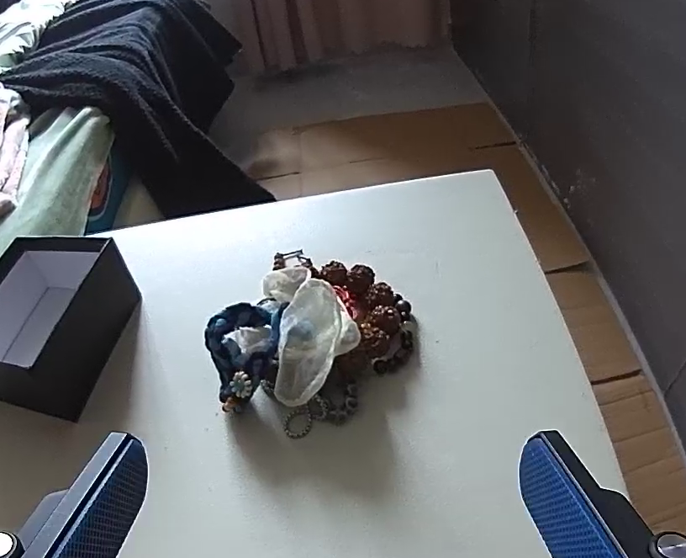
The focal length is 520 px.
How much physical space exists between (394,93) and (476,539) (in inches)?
57.06

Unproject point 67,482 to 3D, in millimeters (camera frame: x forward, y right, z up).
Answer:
(265, -167, -123)

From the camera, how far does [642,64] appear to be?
2.081 feet

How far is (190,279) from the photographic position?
0.38 meters

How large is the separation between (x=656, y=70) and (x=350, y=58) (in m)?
1.23

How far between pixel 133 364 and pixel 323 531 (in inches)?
6.87

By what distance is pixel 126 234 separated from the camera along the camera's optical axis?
1.405 ft

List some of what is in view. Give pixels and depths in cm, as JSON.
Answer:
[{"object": "small white table", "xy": [408, 519], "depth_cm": 23.5}]

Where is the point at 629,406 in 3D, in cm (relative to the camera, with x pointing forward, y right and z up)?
(70.7, 45.0, -19.4)

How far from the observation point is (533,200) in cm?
107.4

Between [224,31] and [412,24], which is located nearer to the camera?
[224,31]

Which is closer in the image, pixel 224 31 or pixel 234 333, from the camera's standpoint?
pixel 234 333

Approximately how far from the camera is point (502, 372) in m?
0.29

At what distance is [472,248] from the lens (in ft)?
1.18

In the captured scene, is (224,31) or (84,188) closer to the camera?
(84,188)

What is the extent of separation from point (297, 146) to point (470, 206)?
3.373 ft

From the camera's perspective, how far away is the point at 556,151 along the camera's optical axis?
1.03 meters

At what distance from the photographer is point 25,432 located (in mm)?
293
